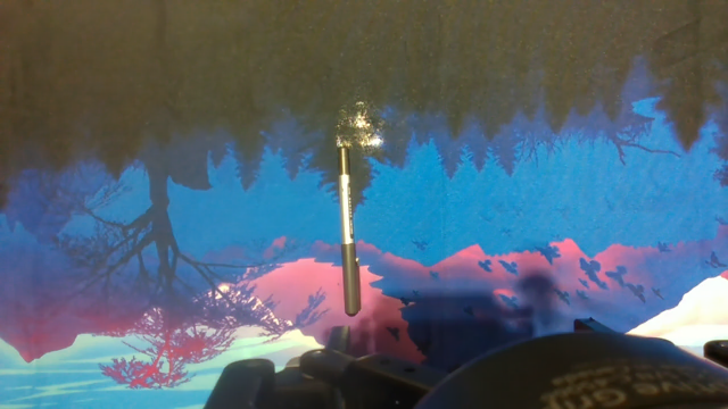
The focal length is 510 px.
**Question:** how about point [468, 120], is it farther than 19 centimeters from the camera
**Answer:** yep

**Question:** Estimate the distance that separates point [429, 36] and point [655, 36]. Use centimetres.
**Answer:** 18.5

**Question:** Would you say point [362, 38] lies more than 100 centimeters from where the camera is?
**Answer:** nope

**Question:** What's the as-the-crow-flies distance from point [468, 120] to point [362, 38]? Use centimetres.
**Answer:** 11.0

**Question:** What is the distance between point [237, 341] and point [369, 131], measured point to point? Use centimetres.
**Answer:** 20.6

